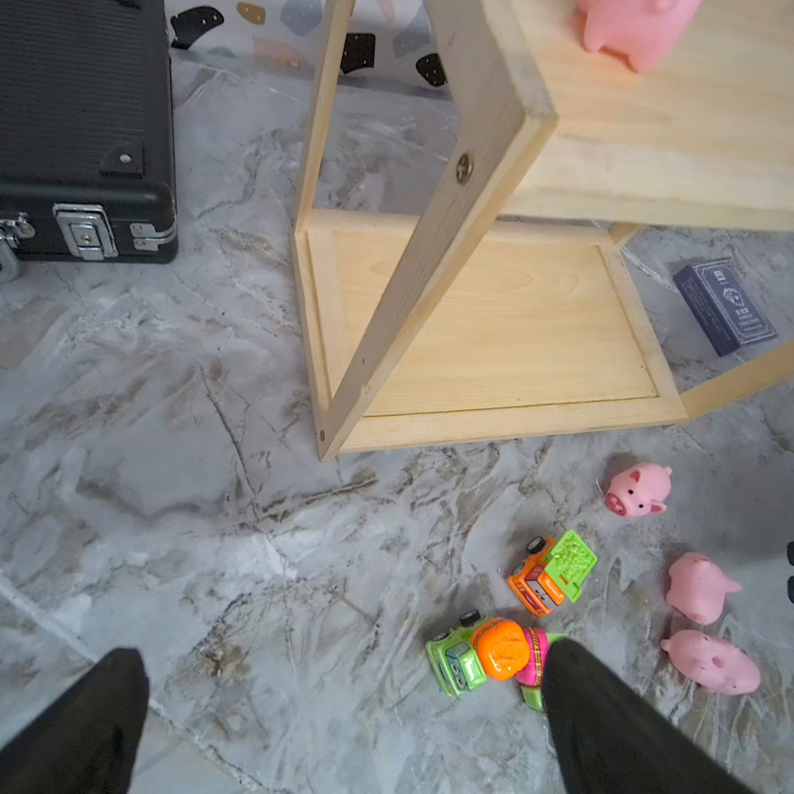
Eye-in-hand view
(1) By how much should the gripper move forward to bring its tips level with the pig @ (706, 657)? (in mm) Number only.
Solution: 126
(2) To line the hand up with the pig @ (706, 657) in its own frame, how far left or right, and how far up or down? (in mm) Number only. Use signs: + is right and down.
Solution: (233, 172)
